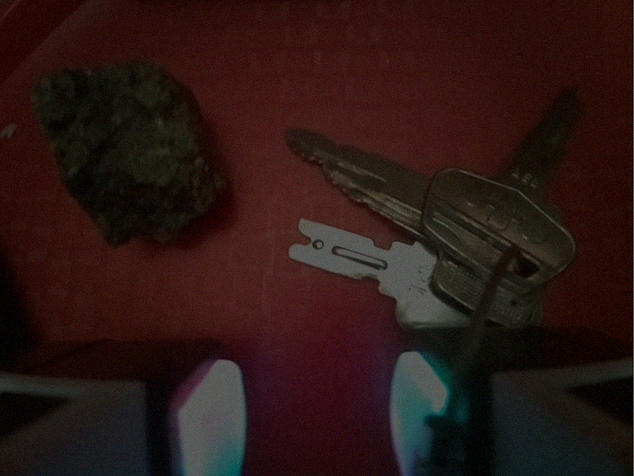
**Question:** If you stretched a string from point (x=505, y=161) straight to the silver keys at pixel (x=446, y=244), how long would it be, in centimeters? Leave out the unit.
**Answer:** 2.6

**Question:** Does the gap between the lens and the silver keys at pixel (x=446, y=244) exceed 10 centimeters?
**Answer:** no

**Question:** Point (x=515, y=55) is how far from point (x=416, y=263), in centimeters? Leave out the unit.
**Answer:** 5.9

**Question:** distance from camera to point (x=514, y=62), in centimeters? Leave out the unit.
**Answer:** 7.5

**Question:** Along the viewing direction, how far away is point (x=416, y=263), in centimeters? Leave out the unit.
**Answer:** 6.7

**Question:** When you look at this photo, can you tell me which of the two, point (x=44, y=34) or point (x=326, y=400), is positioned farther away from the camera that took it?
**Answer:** point (x=44, y=34)

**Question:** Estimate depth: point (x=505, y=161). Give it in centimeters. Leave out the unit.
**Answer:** 7.1

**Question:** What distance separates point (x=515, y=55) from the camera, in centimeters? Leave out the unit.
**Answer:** 7.5

